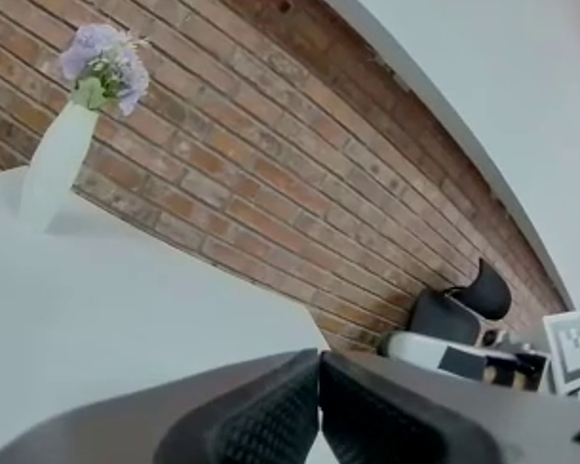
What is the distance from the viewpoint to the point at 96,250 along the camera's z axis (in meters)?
0.483

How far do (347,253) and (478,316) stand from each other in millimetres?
758

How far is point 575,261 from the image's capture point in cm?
119.3

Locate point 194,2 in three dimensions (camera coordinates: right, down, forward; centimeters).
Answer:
(-22.5, -50.3, 51.9)

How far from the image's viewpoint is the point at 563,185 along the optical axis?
90.8cm

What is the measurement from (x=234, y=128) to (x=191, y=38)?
0.227m

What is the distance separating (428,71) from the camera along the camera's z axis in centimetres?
57.4

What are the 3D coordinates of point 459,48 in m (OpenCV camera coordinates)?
(0.426, -0.468, 0.573)

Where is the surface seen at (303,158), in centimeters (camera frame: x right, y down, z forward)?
(3.2, -18.7, 71.6)

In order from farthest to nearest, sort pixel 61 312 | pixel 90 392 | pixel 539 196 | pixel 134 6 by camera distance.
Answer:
pixel 539 196 → pixel 134 6 → pixel 61 312 → pixel 90 392

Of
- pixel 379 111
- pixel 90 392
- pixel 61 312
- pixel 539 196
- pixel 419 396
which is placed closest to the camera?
pixel 419 396

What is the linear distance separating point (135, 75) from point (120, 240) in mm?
345

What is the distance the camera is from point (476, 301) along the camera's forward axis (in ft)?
2.795

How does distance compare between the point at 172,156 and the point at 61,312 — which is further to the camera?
the point at 172,156

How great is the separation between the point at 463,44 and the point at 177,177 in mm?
791

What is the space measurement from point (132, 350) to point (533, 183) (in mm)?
1240

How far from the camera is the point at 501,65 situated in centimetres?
62.4

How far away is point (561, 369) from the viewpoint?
16.1 cm

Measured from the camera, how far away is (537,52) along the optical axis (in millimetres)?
644

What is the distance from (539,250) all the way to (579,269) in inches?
24.31

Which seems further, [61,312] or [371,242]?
[371,242]

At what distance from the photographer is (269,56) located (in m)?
0.605

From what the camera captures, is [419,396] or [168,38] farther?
[168,38]
